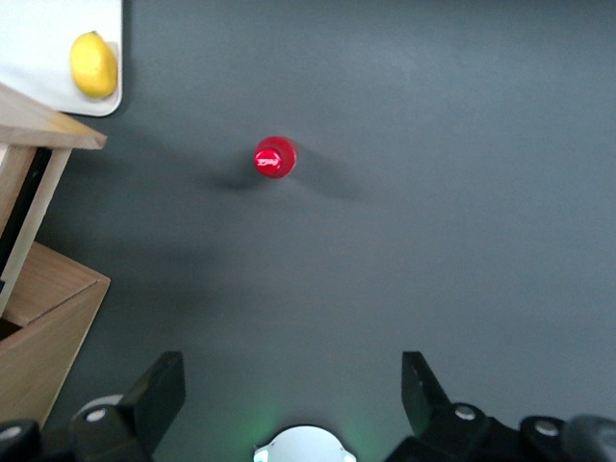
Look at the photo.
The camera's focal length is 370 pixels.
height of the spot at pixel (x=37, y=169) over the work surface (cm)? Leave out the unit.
21.3
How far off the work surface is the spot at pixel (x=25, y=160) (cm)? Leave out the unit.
23.2
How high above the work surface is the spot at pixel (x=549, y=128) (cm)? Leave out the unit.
0.0
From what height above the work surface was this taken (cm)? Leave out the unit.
57.7
